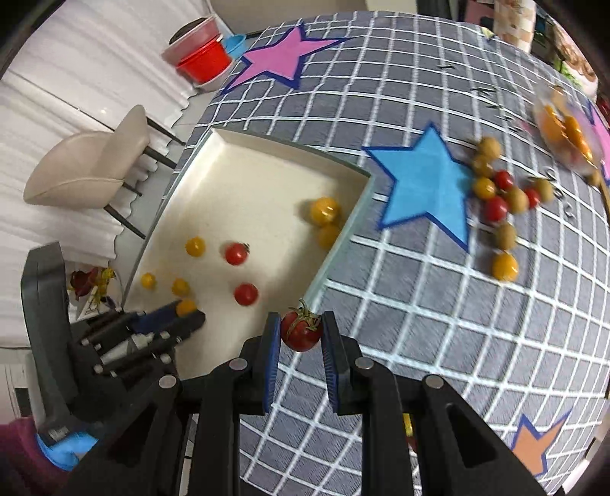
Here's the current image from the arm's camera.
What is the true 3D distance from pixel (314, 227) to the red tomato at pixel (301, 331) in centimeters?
12.2 cm
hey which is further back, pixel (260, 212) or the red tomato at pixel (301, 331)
pixel (260, 212)
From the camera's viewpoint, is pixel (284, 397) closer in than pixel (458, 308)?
nope
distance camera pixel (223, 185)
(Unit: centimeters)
25.9 cm
